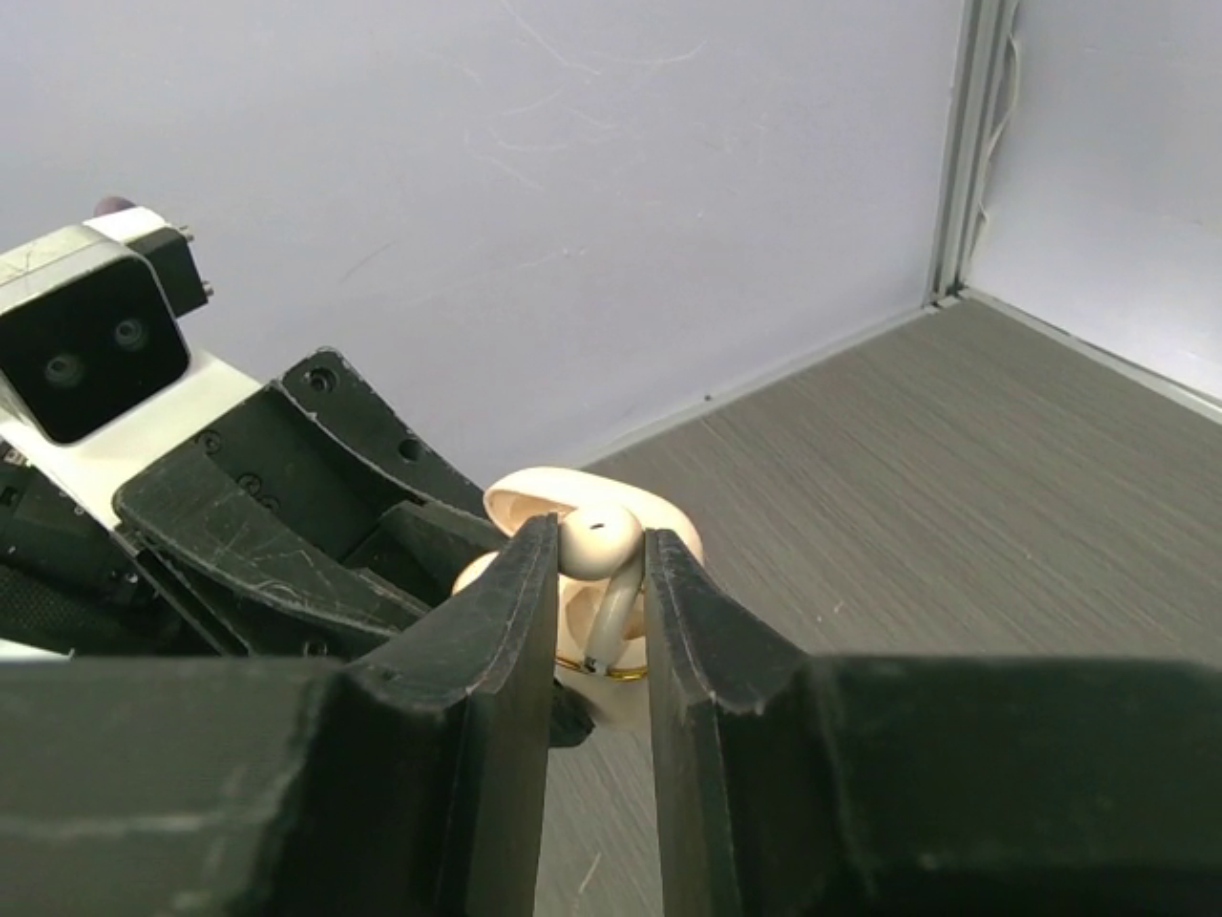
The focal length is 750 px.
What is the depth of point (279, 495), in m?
0.202
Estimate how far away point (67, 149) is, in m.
0.453
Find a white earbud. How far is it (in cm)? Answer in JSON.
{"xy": [600, 535], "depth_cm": 14.3}
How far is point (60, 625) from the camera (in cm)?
24.0
